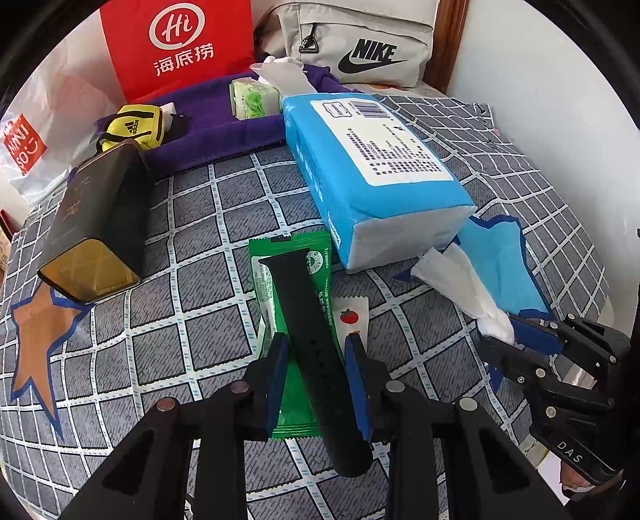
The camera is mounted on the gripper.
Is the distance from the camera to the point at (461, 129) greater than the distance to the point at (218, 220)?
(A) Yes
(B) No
A
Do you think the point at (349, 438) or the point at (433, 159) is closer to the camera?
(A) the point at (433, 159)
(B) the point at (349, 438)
B
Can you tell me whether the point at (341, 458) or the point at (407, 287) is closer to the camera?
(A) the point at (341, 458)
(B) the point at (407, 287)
A
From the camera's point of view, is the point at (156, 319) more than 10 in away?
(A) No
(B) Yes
A
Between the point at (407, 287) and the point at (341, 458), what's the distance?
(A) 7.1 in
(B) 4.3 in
B
